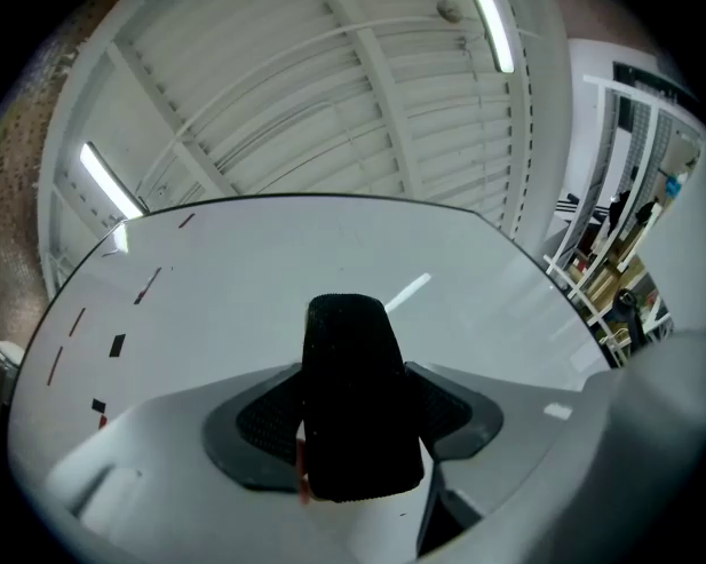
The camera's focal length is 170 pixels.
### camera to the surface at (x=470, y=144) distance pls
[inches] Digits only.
51.9

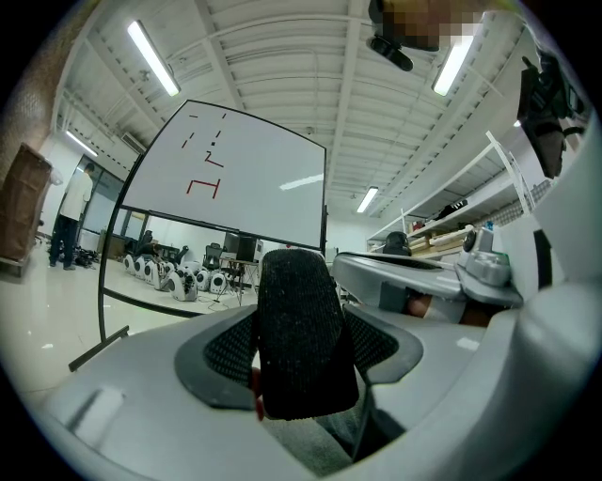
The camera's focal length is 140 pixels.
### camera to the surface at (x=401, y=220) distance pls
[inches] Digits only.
98.8

